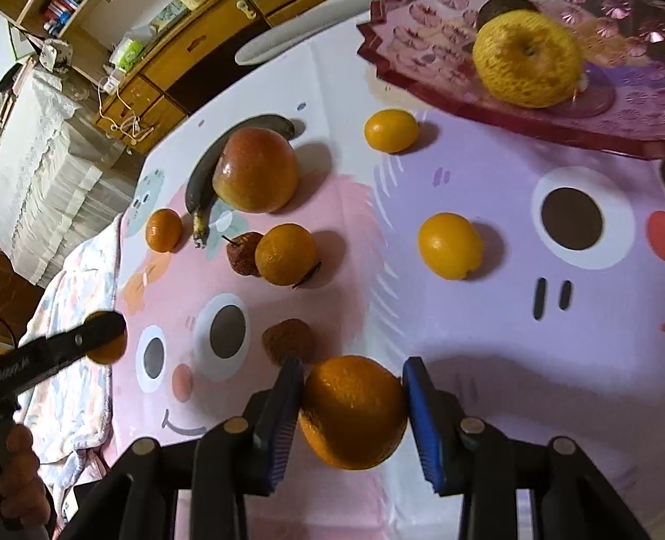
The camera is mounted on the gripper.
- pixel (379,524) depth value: 132 millimeters
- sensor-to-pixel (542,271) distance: 139 millimeters
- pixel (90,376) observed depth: 596 millimeters
